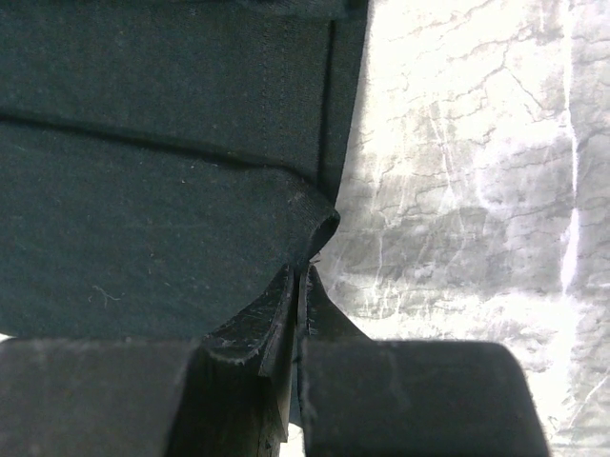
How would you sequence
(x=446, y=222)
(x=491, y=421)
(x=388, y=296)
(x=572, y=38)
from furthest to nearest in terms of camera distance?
(x=388, y=296) > (x=446, y=222) > (x=572, y=38) > (x=491, y=421)

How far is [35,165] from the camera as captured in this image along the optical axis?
0.163 m

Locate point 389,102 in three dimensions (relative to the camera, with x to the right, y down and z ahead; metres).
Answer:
(0.025, -0.041, 0.123)

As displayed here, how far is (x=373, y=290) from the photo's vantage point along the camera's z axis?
15.8 centimetres

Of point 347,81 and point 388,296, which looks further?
point 388,296

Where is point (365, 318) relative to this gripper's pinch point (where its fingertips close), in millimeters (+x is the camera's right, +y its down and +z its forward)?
(29, 22, 17)

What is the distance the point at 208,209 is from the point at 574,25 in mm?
136

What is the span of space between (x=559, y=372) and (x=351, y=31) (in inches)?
6.26

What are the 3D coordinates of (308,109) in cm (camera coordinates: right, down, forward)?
(-0.1, -4.0, 12.8)

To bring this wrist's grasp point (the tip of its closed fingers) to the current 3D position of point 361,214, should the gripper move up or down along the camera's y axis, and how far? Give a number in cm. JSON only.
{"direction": "up", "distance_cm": 2.3}

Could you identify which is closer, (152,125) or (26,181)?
(152,125)

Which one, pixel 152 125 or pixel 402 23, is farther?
pixel 152 125

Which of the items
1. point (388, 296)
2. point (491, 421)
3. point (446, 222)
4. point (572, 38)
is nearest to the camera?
point (491, 421)

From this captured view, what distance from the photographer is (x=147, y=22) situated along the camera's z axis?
0.129 metres

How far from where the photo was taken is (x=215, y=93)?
0.441 ft

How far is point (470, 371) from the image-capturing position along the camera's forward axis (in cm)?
3.2

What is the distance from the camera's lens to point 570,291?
0.140m

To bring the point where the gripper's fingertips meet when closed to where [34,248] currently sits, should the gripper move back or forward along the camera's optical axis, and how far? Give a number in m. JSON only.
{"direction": "forward", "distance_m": 0.036}

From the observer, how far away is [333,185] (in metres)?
0.140

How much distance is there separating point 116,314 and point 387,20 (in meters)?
0.183

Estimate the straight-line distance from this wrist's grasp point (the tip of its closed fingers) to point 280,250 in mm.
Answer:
12

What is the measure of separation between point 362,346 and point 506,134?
11.2 cm

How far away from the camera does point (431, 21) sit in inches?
4.35

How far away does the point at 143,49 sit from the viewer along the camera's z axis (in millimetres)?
133

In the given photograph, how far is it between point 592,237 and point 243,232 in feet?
0.423

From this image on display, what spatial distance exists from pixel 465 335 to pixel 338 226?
0.239ft

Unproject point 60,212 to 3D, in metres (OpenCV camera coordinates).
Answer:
(-0.117, -0.006, 0.172)
